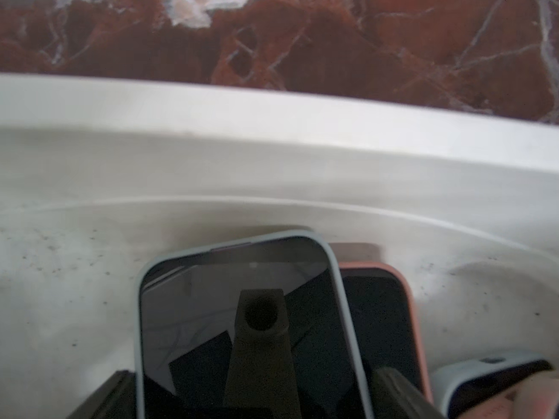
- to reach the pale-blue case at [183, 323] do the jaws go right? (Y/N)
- N
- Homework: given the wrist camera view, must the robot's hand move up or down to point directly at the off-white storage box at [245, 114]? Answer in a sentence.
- To face the off-white storage box at [245, 114] head-on, the arm should shift in its camera frame up.
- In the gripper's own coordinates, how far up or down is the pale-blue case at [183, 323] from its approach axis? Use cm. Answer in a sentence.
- The gripper-frame vertical offset from the gripper line to the pale-blue case at [183, 323] comes out to 1.6 cm up.
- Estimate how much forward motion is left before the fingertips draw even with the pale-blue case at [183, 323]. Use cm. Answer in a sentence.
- The approach depth from the fingertips to the pale-blue case at [183, 323] is about 0.9 cm.
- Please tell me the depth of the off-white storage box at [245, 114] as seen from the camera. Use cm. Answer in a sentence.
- From the lens, the off-white storage box at [245, 114] is about 5.0 cm away.
